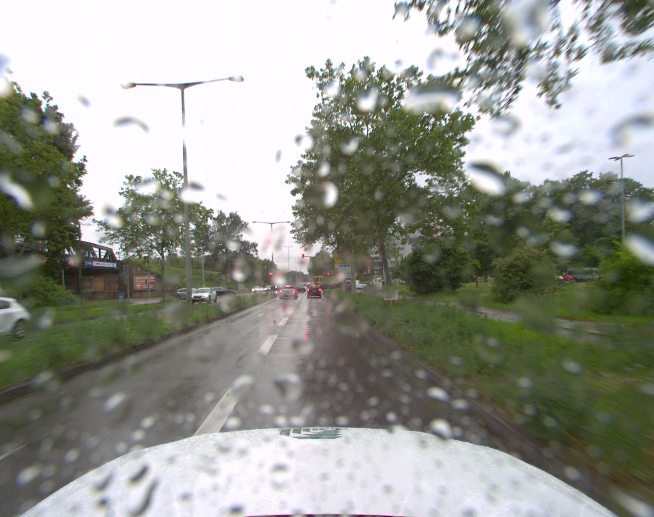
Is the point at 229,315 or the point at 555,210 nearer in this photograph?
the point at 229,315

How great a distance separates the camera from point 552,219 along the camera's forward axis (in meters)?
31.3

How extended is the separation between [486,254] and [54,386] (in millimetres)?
48568

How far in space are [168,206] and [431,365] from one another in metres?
31.3

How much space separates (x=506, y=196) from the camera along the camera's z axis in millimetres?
68085

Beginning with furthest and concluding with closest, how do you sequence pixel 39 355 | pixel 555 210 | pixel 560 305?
pixel 555 210 > pixel 560 305 > pixel 39 355

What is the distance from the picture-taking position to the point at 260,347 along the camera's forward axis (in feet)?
30.2

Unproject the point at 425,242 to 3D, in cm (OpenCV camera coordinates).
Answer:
(408, -61, 1633)

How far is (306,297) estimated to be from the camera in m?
44.6

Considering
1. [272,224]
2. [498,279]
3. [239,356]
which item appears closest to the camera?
[239,356]

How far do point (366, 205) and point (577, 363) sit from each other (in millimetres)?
14495

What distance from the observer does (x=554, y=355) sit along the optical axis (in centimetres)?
684

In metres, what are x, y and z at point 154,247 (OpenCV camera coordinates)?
(-16.97, -1.04, 36.26)

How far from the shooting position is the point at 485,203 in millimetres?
69533

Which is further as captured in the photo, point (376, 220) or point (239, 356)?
point (376, 220)

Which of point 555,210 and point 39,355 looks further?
point 555,210

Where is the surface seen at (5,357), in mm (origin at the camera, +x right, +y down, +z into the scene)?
(-4706, 1429, 5185)

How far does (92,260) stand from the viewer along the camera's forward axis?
5684 centimetres

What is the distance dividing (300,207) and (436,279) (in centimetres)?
1391

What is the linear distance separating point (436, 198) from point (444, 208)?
1555 mm

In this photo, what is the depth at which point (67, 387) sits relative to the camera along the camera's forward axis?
18.4ft

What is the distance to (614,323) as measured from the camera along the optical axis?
754 cm

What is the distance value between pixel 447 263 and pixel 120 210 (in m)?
31.8
